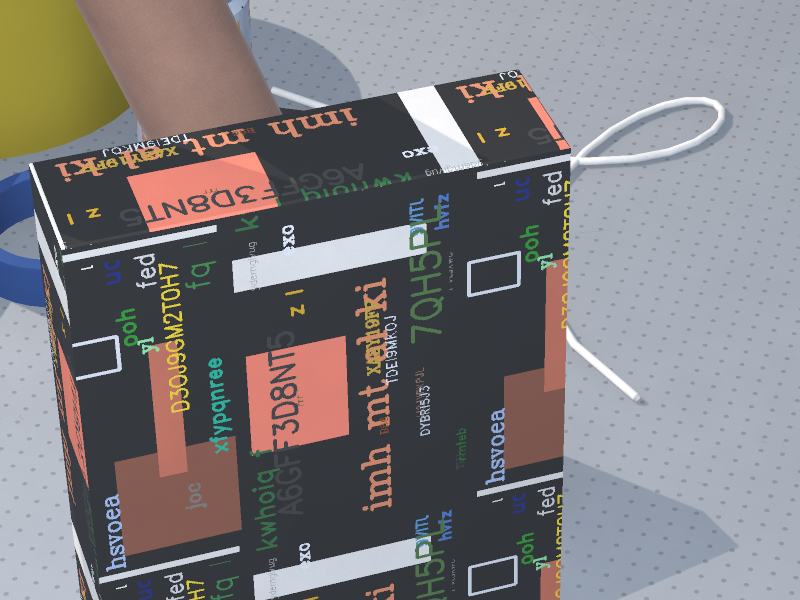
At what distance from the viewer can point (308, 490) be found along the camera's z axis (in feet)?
3.513

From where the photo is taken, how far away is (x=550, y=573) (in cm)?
114.0

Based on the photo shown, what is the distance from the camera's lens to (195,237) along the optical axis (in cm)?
98.3

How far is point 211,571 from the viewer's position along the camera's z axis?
42.50 inches

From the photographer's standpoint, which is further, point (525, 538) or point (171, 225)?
point (525, 538)

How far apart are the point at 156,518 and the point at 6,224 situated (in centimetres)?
43.6

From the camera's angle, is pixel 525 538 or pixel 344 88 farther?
pixel 344 88

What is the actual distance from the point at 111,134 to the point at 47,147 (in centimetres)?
3.6

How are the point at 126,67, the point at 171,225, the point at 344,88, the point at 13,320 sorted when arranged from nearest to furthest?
the point at 171,225, the point at 126,67, the point at 13,320, the point at 344,88

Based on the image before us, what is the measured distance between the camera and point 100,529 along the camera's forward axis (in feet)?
3.442

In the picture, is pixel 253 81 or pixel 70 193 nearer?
pixel 70 193

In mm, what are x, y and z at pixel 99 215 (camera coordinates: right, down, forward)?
(-106, -30, 983)

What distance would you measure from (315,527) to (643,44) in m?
0.586

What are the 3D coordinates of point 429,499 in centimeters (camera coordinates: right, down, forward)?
(1.2, 7.9, 109.4)

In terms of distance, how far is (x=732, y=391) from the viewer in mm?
1342

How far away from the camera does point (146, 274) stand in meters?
0.986

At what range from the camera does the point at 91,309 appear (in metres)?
0.987

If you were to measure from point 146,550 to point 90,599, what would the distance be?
57 millimetres

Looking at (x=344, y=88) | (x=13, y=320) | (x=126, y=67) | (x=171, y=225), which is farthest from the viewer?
(x=344, y=88)

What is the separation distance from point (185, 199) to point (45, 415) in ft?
1.218

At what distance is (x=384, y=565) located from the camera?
1107 mm

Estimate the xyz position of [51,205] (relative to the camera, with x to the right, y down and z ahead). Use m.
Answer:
(-0.124, -0.034, 0.988)

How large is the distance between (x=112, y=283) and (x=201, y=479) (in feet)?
0.338
